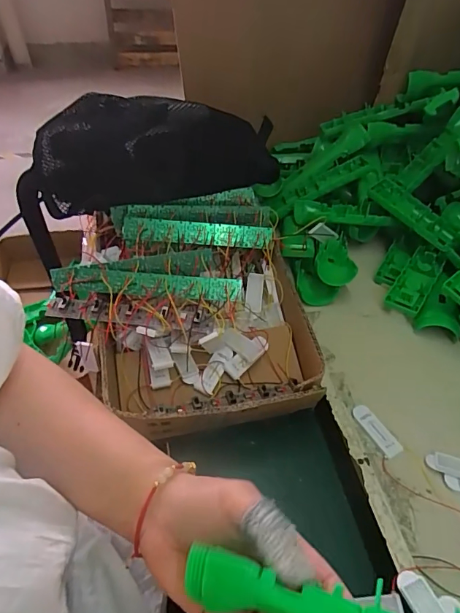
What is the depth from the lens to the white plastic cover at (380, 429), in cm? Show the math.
Opposite edges: (357, 405), (397, 455)
Physical size parallel to the image plane ≈ 6.1 cm
Size in pixels = √((397 − 357)² + (455 − 405)²) = 64 px
Focal length ≈ 440 px
Distance = focal length × physical size / size in pixels = 440 × 6.1 / 64 = 41.9 cm
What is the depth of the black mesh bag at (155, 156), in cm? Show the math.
Opposite edges: (33, 162), (272, 126)
Physical size parallel to the image plane ≈ 27.4 cm
Size in pixels = √((272 − 33)² + (162 − 126)²) = 242 px
Distance = focal length × physical size / size in pixels = 440 × 27.4 / 242 = 49.8 cm
